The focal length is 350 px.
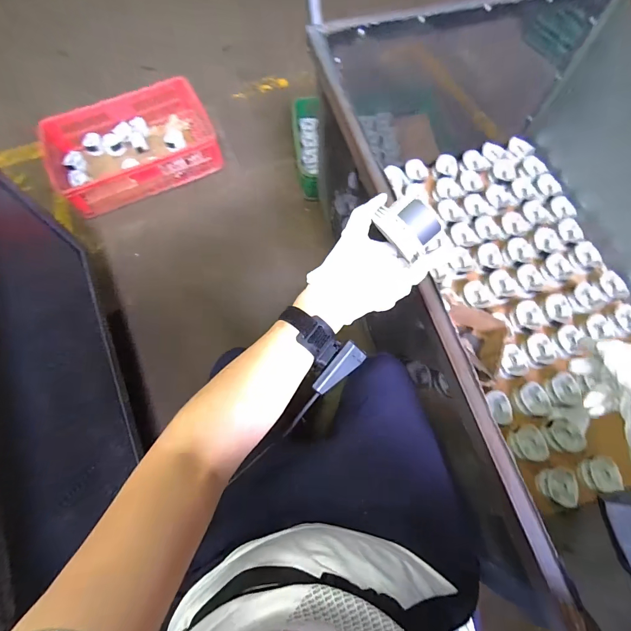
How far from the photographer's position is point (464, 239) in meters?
1.015

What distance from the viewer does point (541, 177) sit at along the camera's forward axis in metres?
1.080

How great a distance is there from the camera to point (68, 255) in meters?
0.920

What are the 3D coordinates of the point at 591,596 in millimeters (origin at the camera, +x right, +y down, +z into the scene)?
(445, 453, 558)

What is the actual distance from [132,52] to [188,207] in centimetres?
79.5

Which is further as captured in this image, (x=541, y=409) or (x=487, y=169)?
(x=487, y=169)

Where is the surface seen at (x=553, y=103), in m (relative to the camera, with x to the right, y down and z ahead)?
(0.703, -0.626, 1.024)

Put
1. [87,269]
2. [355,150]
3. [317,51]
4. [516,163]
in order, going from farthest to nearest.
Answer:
[516,163], [87,269], [317,51], [355,150]

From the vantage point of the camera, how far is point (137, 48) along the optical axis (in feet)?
5.170

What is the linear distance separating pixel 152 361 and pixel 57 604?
1.028 metres

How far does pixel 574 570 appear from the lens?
1.916ft

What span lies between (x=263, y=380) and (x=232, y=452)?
2.90 inches

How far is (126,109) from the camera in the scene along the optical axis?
141.4 centimetres

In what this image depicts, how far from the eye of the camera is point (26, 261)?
2.530ft

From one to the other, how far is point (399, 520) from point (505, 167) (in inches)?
43.30

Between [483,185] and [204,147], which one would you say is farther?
[204,147]

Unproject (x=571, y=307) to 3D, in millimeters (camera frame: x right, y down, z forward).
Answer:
(690, -23, 933)

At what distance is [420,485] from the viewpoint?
46.8 centimetres

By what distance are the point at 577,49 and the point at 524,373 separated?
2.810ft

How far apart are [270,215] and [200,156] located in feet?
1.354

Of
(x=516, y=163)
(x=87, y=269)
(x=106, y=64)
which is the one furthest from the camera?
(x=106, y=64)

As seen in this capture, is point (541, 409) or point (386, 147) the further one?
point (386, 147)

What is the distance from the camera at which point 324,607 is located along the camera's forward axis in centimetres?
30.0
